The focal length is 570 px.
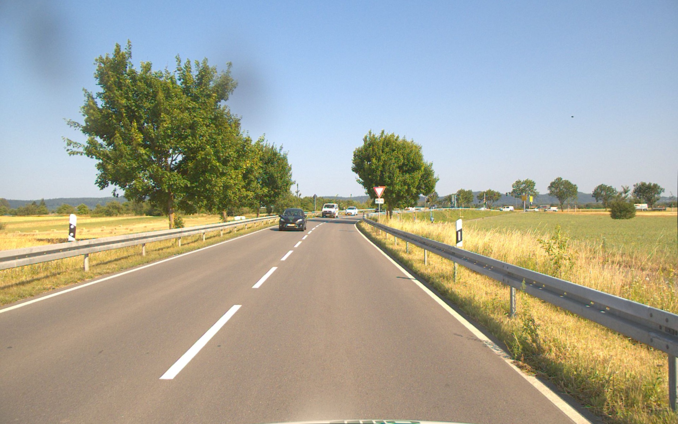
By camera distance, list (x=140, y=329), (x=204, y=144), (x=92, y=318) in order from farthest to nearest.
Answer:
(x=204, y=144) → (x=92, y=318) → (x=140, y=329)

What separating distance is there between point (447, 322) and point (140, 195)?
28048mm

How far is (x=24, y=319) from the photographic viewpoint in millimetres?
7717

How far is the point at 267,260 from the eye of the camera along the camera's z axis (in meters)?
16.4

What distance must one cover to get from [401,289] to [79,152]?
2329 centimetres

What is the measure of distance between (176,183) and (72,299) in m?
21.3

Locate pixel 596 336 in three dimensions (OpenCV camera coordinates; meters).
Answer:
(3.25, 1.57, 7.35)

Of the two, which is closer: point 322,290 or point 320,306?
point 320,306

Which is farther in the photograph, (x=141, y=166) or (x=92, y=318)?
(x=141, y=166)

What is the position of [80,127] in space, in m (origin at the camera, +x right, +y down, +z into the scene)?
(-14.42, -4.22, 31.15)

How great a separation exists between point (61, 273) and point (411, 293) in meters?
7.58

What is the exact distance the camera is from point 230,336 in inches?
264

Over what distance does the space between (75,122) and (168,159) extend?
5235 millimetres

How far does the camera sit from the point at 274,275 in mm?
12907

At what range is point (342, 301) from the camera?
30.7 feet

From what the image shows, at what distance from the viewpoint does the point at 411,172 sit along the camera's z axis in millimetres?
57685

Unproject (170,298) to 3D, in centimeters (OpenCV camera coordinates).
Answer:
(-290, 144, 953)

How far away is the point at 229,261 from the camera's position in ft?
52.8

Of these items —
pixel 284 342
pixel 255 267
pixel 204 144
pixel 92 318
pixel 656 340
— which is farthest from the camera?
pixel 204 144

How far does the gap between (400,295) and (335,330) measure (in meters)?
3.04

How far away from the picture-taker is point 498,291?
1104 centimetres

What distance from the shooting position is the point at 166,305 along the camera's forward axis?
8.91 m

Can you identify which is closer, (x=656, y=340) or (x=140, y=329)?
(x=656, y=340)
